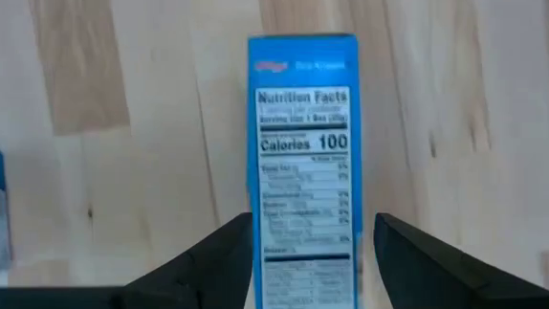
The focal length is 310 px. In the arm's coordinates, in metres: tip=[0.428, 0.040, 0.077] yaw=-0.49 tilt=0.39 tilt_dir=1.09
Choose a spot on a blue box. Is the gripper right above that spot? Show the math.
Blue box: pixel (302, 182)
Going straight down, the gripper lands at: (313, 221)
Error right in the image ~ -0.005 m
Error up in the image ~ 0.016 m
Image right, in the arm's axes = (cos(yaw), sin(yaw)) = (cos(-0.49), sin(-0.49)) = (0.882, -0.471)
Image up, in the arm's axes = (-sin(yaw), cos(yaw)) = (0.471, 0.882)
Move = error right * image right + error up * image up = -0.005 * (0.882, -0.471) + 0.016 * (0.471, 0.882) = (0.003, 0.016) m
New position = tip + move = (0.428, 0.040) + (0.003, 0.016) = (0.431, 0.056) m
Length of the move = sqrt(0.003**2 + 0.016**2) = 0.016 m
Lined up (within 0.02 m)? 0.016 < 0.02, so yes
